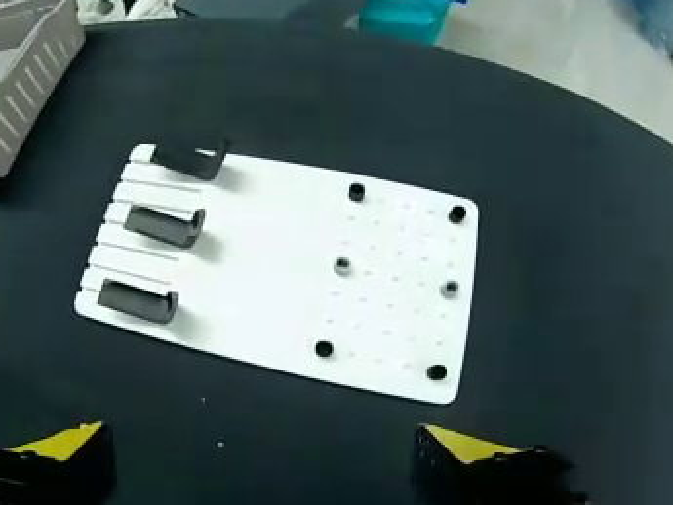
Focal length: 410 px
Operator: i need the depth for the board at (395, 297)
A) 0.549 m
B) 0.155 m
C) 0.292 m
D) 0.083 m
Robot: C) 0.292 m
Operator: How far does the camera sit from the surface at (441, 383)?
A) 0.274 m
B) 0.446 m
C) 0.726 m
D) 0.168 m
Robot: A) 0.274 m
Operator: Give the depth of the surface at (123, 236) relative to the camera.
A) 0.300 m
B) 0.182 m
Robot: A) 0.300 m
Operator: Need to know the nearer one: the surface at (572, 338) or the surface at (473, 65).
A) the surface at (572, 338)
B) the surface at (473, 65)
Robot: A) the surface at (572, 338)
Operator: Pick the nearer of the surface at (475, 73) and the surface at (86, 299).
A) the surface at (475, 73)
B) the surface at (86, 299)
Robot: B) the surface at (86, 299)
